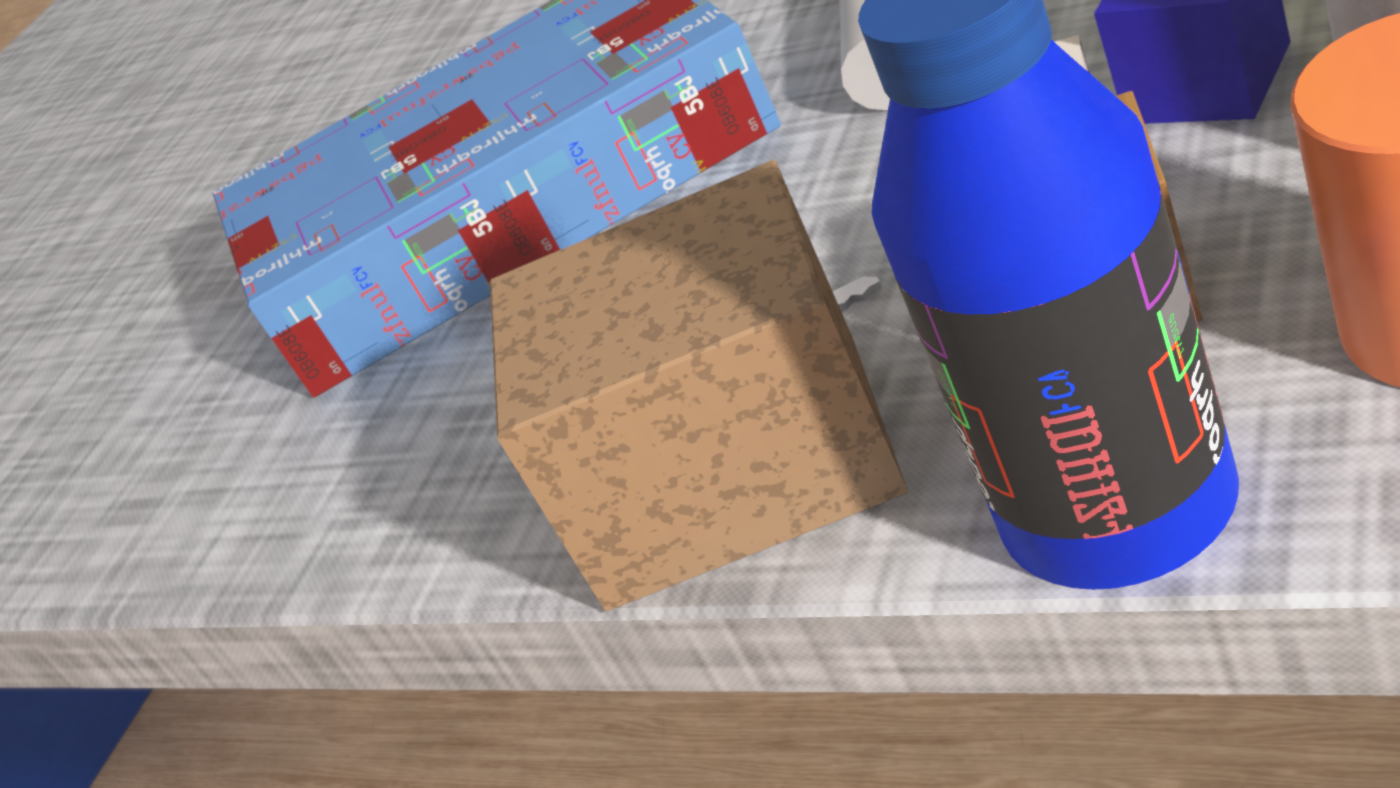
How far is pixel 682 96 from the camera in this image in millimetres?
507

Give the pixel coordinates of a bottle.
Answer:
(1047,293)

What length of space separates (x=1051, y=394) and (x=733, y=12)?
0.330 meters

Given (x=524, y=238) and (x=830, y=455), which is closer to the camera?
(x=830, y=455)

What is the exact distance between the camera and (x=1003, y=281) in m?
0.288

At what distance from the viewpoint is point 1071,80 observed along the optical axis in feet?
0.935

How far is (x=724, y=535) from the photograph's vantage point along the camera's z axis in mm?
378

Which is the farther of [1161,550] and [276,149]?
[276,149]

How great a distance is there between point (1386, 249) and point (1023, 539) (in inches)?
3.48

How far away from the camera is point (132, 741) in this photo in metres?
1.683

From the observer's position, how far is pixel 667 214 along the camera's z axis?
15.53 inches

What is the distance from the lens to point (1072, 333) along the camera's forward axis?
0.295 meters

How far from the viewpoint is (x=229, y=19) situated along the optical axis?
812mm

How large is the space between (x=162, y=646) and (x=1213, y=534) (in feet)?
0.931

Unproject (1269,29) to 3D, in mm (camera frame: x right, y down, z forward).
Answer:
(148, -95, 438)

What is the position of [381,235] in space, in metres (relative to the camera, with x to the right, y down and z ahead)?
(-0.093, -0.046, 0.494)

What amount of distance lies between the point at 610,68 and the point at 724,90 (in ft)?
0.116

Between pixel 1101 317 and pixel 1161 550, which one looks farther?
pixel 1161 550
